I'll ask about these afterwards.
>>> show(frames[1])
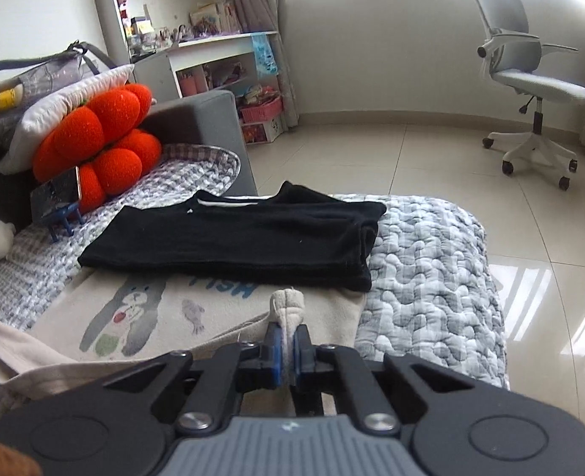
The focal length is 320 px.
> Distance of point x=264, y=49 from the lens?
162.3 cm
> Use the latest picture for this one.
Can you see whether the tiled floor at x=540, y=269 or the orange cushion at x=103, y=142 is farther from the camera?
the tiled floor
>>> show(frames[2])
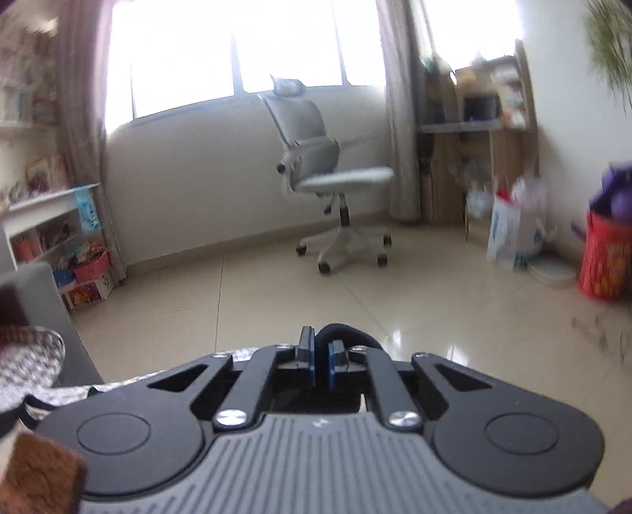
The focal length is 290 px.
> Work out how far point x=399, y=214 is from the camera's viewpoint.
206.6 cm
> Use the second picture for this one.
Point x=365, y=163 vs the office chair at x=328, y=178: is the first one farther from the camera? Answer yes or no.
yes
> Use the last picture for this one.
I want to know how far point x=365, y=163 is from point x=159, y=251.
161.8 cm
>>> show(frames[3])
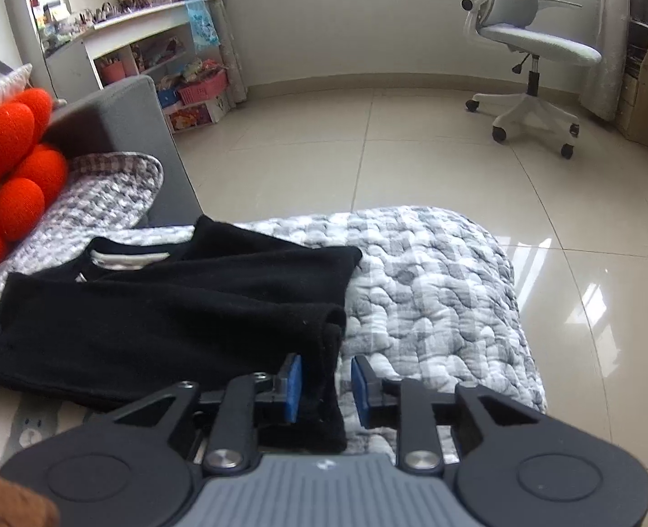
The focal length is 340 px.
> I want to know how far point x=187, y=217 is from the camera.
77.5 cm
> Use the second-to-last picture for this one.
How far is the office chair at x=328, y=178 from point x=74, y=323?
170.9 cm
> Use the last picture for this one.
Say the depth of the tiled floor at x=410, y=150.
117.9 cm
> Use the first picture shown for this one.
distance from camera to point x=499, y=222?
94.1 cm
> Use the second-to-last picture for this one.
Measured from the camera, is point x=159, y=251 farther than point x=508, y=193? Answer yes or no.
yes
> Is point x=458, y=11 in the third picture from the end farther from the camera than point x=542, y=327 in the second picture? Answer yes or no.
yes
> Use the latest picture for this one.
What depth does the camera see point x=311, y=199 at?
104.4 cm
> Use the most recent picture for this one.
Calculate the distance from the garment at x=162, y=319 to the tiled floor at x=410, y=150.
115.4 cm
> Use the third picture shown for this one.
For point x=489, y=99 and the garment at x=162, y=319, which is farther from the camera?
point x=489, y=99
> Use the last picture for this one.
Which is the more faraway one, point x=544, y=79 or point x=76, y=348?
point x=544, y=79
